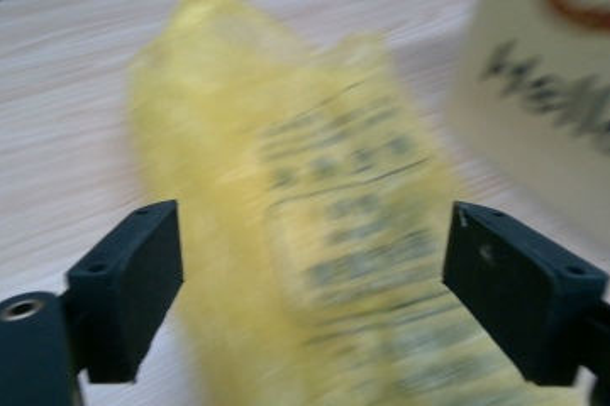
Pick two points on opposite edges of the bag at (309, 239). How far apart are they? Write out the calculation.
Physical size ~ 13.7 cm
Endpoints: (184, 309), (446, 165)
Size in pixels = sqrt((446 - 184)**2 + (309 - 165)**2) = 299 px
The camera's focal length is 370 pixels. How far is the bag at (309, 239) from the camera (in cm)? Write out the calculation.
Depth = focal length * physical size / size in pixels = 370 * 13.7 / 299 = 17.0 cm
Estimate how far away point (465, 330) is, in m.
0.142
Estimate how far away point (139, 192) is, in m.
0.198
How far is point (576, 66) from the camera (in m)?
0.147
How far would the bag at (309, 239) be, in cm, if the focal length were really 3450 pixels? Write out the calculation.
Depth = focal length * physical size / size in pixels = 3450 * 13.7 / 299 = 158.1 cm
